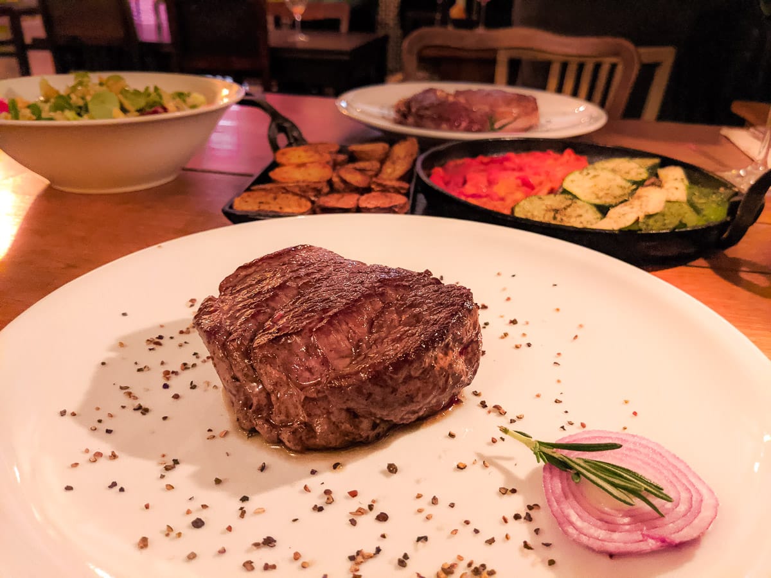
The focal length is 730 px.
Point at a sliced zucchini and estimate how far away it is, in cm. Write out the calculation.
Location: (558, 210)
Edge pixels: (514, 205), (601, 215)
Size in the image = √((601 − 514)² + (215 − 205)²) = 88 px
Actual size ≈ 5.3 cm
Depth = focal length × actual size / size in the image = 730 × 5.3 / 88 = 44.0 cm
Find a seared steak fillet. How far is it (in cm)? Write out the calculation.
Location: (336, 347)
Edge pixels: (205, 342), (478, 349)
Size in the image = √((478 − 205)² + (349 − 342)²) = 273 px
Actual size ≈ 10.8 cm
Depth = focal length × actual size / size in the image = 730 × 10.8 / 273 = 28.9 cm
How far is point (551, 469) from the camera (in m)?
0.27
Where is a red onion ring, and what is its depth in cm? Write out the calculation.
Location: (637, 516)
Edge pixels: (543, 487), (716, 508)
Size in the image = √((716 − 543)² + (508 − 487)²) = 174 px
Actual size ≈ 5.9 cm
Depth = focal length × actual size / size in the image = 730 × 5.9 / 174 = 24.8 cm
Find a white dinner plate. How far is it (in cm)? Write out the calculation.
Location: (550, 112)
Edge pixels: (336, 105), (605, 119)
Size in the image = √((605 − 336)² + (119 − 105)²) = 269 px
Actual size ≈ 24.4 cm
Depth = focal length × actual size / size in the image = 730 × 24.4 / 269 = 66.2 cm
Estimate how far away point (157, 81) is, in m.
0.59
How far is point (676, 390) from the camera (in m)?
0.30
